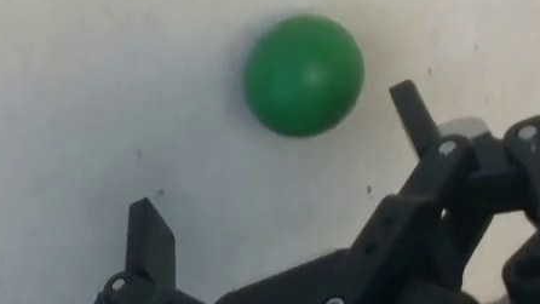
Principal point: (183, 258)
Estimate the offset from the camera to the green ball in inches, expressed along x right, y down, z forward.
(1.6, -2.4, 9.8)

